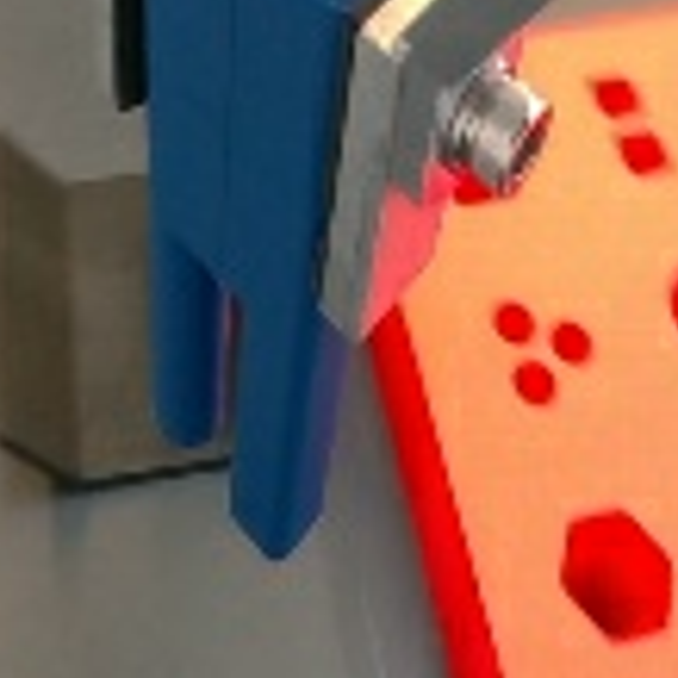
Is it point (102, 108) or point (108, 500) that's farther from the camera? point (102, 108)
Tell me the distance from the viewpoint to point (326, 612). approximately 35.5 centimetres
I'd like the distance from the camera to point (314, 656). approximately 34.7 centimetres
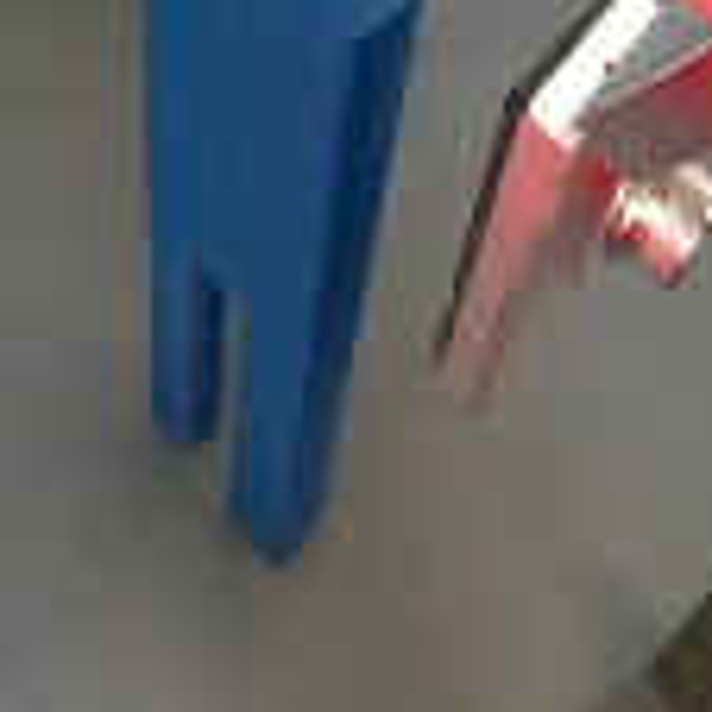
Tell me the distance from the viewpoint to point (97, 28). approximately 24.7 centimetres
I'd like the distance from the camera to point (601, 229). approximately 11.3 centimetres
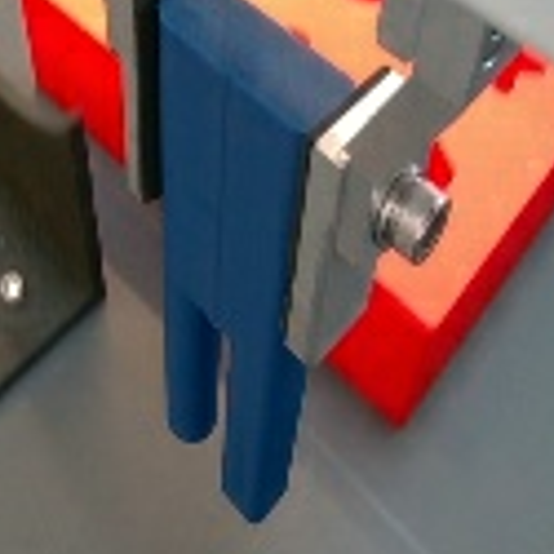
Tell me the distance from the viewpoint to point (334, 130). approximately 11.1 centimetres
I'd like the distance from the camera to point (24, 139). approximately 26.8 centimetres
